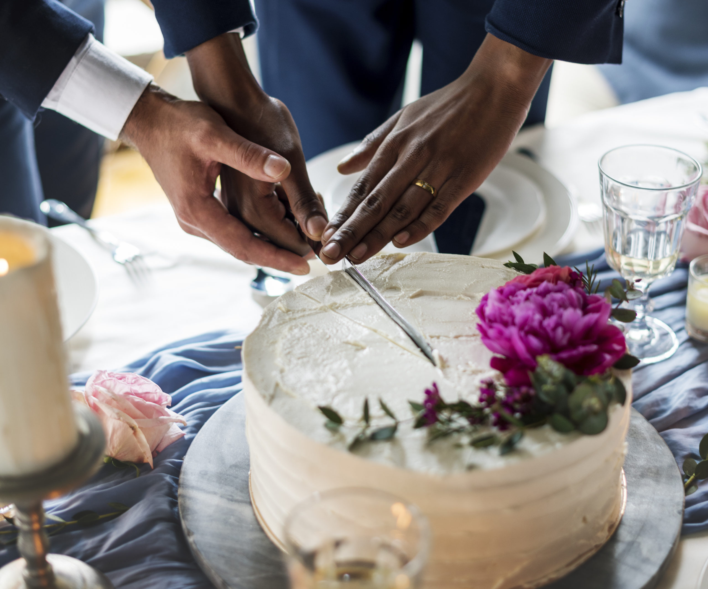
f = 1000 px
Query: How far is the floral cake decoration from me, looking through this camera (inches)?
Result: 22.1 inches
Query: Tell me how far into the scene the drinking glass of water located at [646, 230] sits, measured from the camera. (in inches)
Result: 28.5 inches
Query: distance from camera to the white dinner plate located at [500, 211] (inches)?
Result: 34.3 inches
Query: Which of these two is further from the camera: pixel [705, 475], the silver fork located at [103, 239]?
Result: The silver fork located at [103, 239]
